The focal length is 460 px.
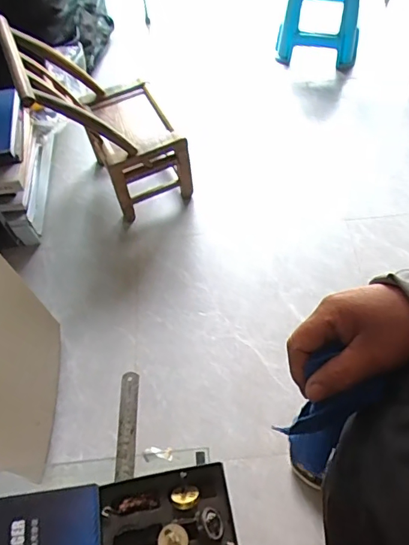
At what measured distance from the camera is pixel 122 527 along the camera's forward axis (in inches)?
25.29

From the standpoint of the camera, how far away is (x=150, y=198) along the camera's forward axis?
1765mm

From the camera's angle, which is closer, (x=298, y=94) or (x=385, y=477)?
(x=385, y=477)

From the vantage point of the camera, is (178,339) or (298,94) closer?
(178,339)

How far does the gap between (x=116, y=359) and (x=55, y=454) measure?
0.327 m

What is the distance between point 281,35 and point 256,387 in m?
1.599

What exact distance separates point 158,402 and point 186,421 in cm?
10.7

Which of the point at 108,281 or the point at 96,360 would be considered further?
the point at 108,281

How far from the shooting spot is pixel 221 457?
55.57 inches

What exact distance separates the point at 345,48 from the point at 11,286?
6.051 feet

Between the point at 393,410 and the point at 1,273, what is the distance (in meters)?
1.034

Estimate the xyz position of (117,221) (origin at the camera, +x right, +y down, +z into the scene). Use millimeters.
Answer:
(-345, -203, 1832)

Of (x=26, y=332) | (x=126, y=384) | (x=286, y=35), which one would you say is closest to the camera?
(x=126, y=384)

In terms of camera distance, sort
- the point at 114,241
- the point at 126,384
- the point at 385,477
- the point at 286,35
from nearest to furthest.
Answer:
the point at 385,477 < the point at 126,384 < the point at 114,241 < the point at 286,35

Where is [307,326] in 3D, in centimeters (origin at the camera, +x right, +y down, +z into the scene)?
(8.5, 4.4, 38.0)

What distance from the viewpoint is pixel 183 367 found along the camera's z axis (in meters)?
1.534

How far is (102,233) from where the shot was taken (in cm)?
183.1

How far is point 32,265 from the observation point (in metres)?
1.793

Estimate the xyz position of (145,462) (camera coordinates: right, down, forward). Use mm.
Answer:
(-90, 288, 714)

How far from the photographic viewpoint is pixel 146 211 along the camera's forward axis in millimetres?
1777

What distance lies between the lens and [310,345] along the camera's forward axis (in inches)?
15.04

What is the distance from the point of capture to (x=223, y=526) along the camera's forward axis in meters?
0.631

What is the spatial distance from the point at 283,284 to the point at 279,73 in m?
1.158
